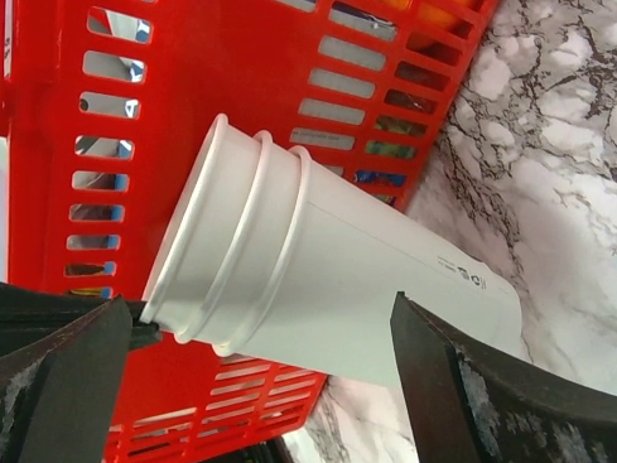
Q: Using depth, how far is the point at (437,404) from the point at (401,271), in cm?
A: 7.7 centimeters
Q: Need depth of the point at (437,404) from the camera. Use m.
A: 0.110 meters
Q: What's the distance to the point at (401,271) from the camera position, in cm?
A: 18.2 centimeters
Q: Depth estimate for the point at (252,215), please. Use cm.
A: 15.5 centimeters
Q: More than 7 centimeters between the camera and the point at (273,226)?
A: yep
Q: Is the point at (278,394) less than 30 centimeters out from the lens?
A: nope
